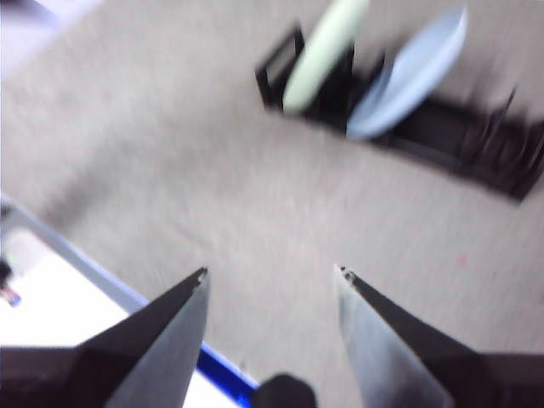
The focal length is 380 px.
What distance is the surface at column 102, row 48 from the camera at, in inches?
Around 30.8 inches.
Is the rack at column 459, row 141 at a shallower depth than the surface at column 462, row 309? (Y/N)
N
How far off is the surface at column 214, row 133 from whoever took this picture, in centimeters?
Depth: 62.6 centimeters.
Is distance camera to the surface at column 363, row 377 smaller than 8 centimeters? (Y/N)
N
